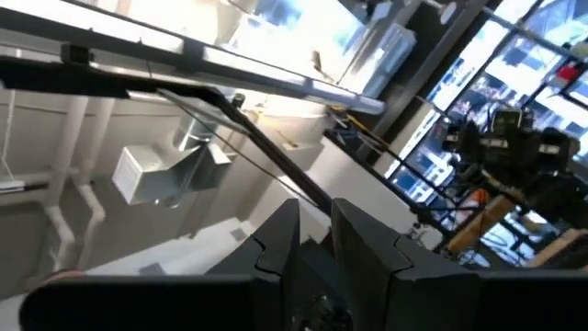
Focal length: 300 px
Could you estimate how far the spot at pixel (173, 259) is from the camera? Maybe 390.8 centimeters.
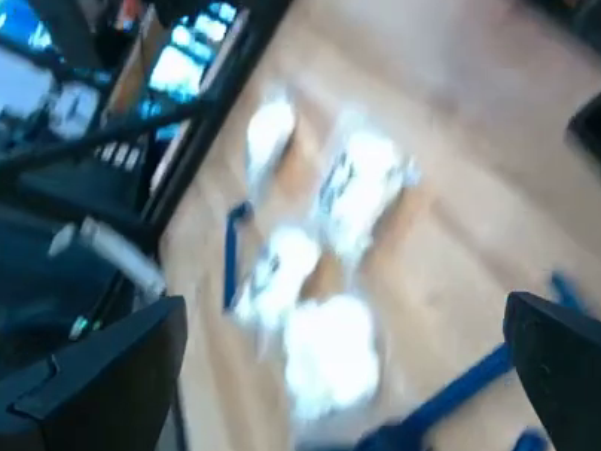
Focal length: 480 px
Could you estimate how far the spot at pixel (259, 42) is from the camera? Maybe 63.1 centimeters.
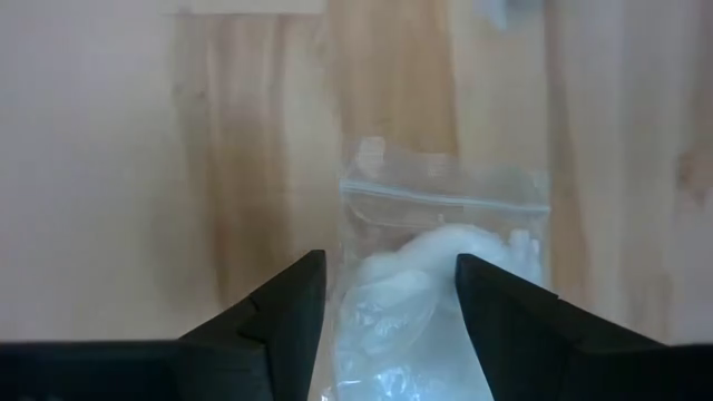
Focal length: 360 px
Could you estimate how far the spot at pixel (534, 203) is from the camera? Maybe 14.6 centimeters.
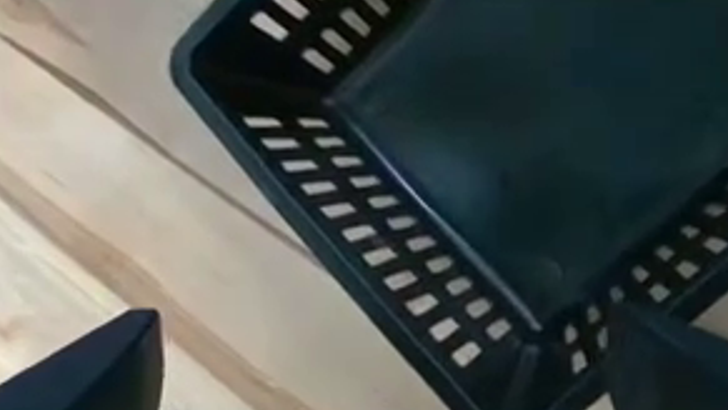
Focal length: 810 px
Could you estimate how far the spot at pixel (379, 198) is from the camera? Maybe 19.9 centimeters.
